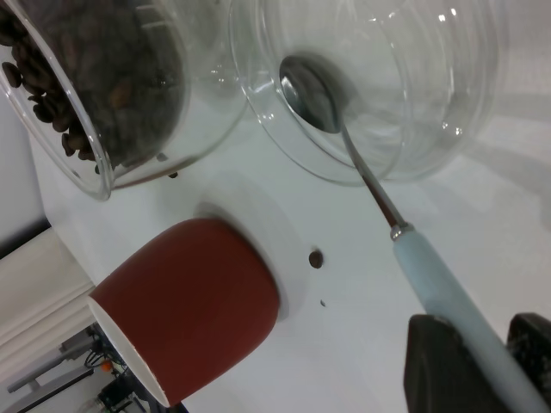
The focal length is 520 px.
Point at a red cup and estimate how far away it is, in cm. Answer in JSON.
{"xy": [190, 305], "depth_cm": 28.0}
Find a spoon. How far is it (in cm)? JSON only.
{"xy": [311, 89], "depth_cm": 18.8}
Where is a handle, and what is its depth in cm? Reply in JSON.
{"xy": [442, 297], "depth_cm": 11.3}
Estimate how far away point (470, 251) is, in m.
0.179
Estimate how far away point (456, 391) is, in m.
0.090
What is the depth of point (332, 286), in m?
0.264
